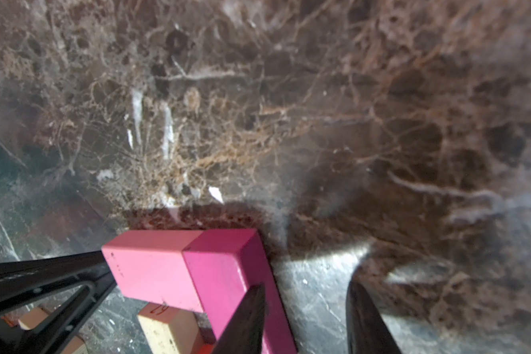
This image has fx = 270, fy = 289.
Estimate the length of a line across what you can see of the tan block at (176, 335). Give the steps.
Actual size ~ 2.9 cm
Edges: (150, 347), (197, 326)
Size in pixels = sqrt((197 - 150)**2 + (347 - 326)**2) = 51 px
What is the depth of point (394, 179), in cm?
7.8
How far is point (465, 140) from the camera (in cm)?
6.7
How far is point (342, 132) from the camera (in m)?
0.080
